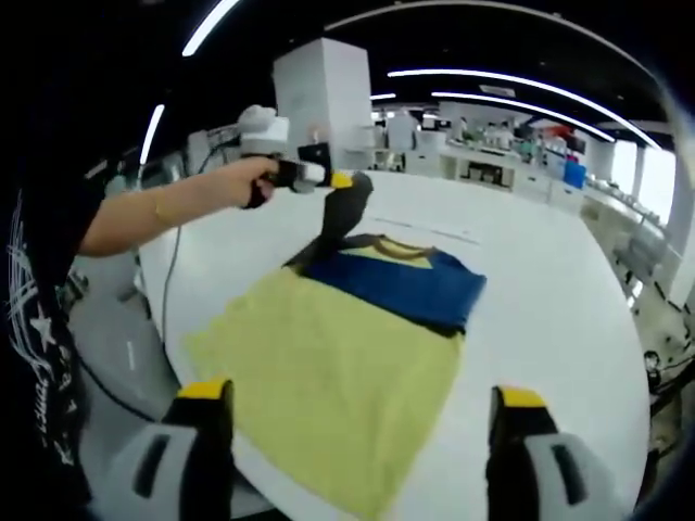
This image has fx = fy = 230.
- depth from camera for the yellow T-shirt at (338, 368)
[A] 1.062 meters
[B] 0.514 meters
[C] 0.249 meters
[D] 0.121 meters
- C
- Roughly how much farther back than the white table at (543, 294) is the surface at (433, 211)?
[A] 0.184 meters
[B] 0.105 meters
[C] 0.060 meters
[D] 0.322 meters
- D
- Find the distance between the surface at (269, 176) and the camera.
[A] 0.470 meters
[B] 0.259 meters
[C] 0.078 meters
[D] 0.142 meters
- B
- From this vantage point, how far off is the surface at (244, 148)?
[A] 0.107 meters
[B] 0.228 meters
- B
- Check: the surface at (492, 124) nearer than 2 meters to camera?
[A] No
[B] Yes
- A
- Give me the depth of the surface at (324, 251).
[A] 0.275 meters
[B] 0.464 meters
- B
